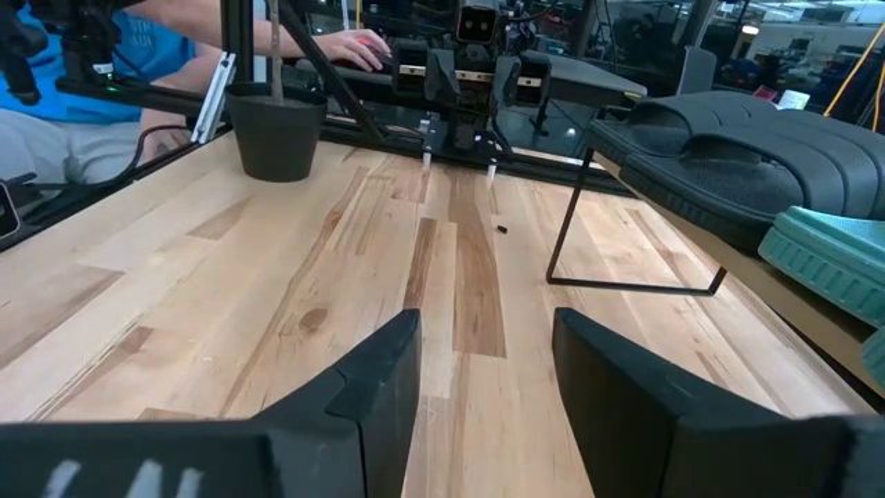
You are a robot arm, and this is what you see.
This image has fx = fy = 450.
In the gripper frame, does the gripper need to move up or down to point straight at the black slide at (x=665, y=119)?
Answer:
up
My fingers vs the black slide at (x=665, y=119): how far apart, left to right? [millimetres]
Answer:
148 millimetres to the right
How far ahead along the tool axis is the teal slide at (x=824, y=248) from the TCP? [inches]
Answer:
2.7 inches
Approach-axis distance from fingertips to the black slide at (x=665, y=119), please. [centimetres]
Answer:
24.9 centimetres
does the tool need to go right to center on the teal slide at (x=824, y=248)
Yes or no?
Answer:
yes
